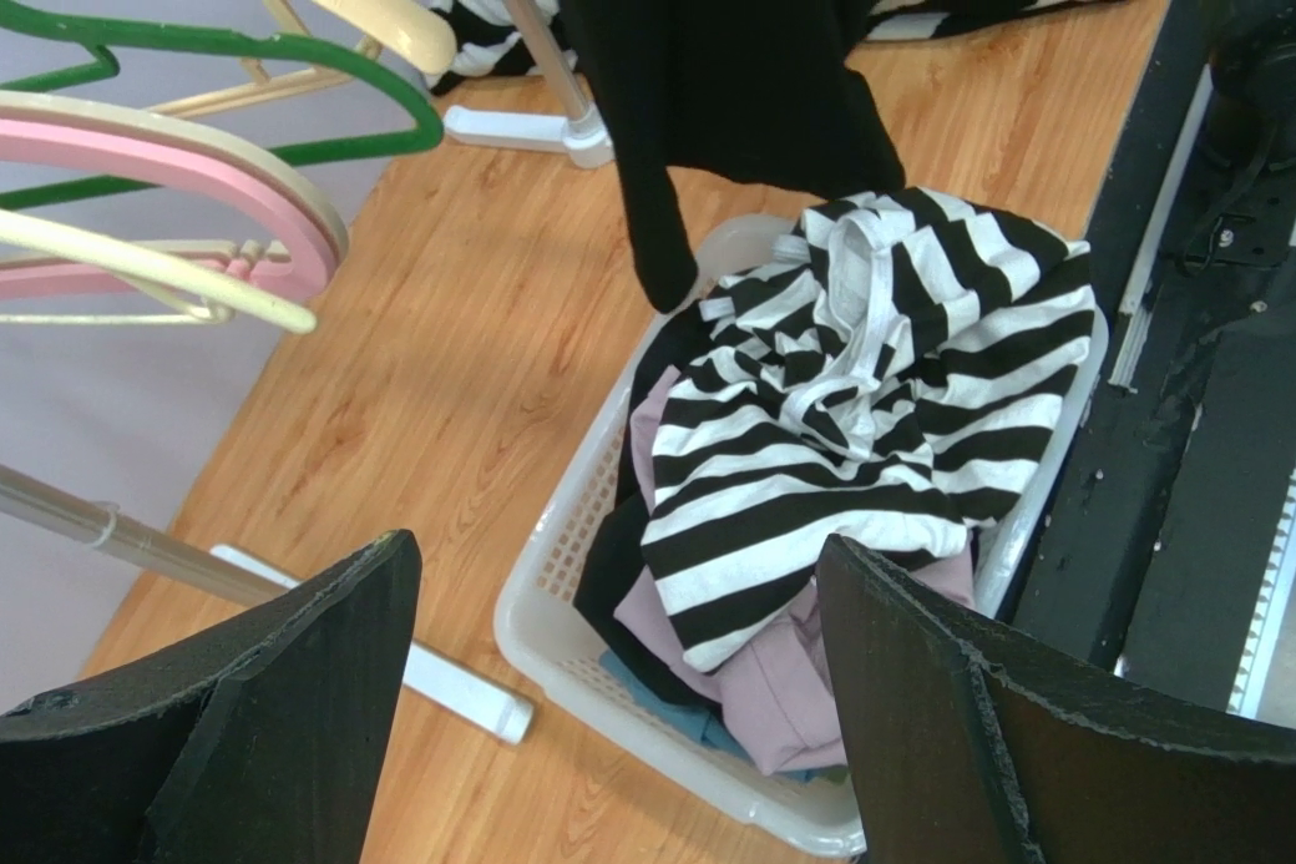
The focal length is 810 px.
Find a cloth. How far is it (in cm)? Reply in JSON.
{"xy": [862, 413], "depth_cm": 46.4}
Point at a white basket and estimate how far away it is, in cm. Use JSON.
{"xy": [552, 646], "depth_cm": 52.1}
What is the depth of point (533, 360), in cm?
72.4
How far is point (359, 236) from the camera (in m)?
0.881
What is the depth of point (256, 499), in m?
0.785
